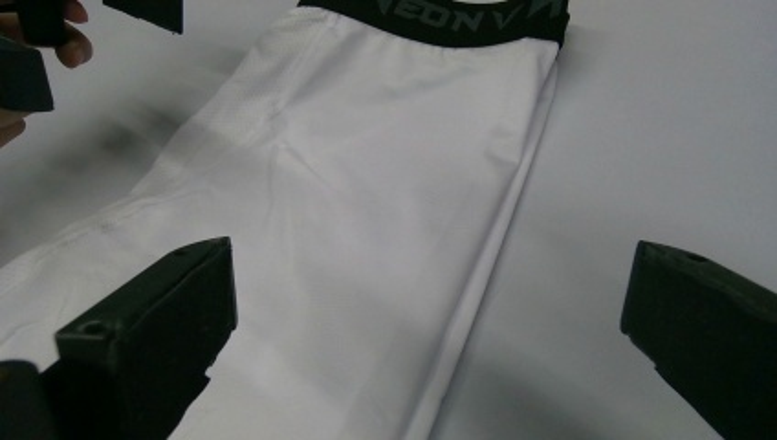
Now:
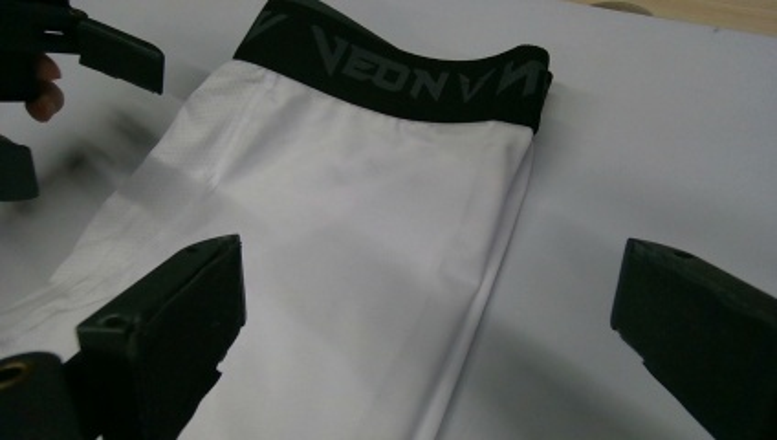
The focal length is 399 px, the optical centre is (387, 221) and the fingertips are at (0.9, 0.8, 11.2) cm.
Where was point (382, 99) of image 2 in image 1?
[428, 33]
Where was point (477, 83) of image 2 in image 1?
[509, 15]
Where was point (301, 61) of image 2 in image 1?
[358, 3]
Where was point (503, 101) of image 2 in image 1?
[533, 23]
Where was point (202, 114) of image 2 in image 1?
[271, 48]
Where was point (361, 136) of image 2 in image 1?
[410, 63]
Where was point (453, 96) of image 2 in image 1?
[489, 26]
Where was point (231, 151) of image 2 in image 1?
[297, 79]
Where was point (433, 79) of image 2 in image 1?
[470, 17]
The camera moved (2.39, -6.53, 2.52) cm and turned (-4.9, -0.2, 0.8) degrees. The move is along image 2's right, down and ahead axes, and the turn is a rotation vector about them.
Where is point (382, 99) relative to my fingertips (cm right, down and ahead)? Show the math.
Match in image 1: (428, 33)
Lens distortion: small
With the camera's turn undone = (428, 33) rotated by (4.9, 0.2, -0.8) degrees = (428, -11)
Parallax in y = -11 − 99 = -110 px
Pixels from centre = -11 − 221 = -232 px
Depth = (focal length × move down − pixels from centre × move ahead) ÷ parallax = (399 × (-6.53) − (-232) × 2.52) ÷ (-110) = (-2605.47 − (-584.64)) ÷ (-110) = -2020.83 ÷ (-110) = 18.4 cm
Right of the camera = (x − centre x) × depth ÷ focal length = (382 − 387) × 18.4 ÷ 399 = -0.2 cm
Down from the camera = (y − centre y) × depth ÷ focal length = (99 − 221) × 18.4 ÷ 399 = -5.6 cm
Offset = (right, down, depth) − fingertips = (-0.2, -5.6, 18.4) − (0.9, 0.8, 11.2) = (-1.1, -6.4, 7.2) cm
Between the fingers? no
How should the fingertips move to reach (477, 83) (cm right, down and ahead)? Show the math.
Match in image 1: (509, 15)
Lens distortion: small
With the camera's turn undone = (509, 15) rotated by (4.9, 0.2, -0.8) degrees = (513, -32)
Parallax in y = -32 − 83 = -115 px
Pixels from centre = -32 − 221 = -253 px
Depth = (focal length × move down − pixels from centre × move ahead) ÷ parallax = (399 × (-6.53) − (-253) × 2.52) ÷ (-115) = (-2605.47 − (-637.56)) ÷ (-115) = -1967.91 ÷ (-115) = 17.1 cm
Right of the camera = (x − centre x) × depth ÷ focal length = (477 − 387) × 17.1 ÷ 399 = 3.9 cm
Down from the camera = (y − centre y) × depth ÷ focal length = (83 − 221) × 17.1 ÷ 399 = -5.9 cm
Offset = (right, down, depth) − fingertips = (3.9, -5.9, 17.1) − (0.9, 0.8, 11.2) = (3.0, -6.7, 5.9) cm
Between the fingers? no
